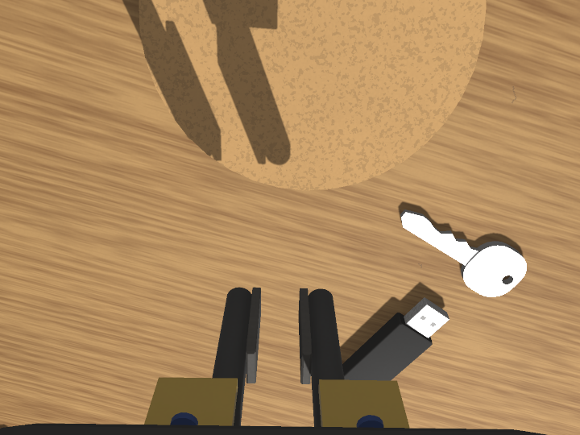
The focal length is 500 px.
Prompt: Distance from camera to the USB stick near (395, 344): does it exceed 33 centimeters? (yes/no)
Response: No.

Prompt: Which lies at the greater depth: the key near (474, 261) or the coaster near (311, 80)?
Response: The key.

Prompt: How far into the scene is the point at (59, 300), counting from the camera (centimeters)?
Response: 20 centimeters.

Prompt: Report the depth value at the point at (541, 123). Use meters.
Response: 0.16 meters.

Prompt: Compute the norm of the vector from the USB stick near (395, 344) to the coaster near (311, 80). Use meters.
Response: 0.11 meters.

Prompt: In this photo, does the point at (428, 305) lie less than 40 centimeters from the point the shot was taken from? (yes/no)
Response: Yes.

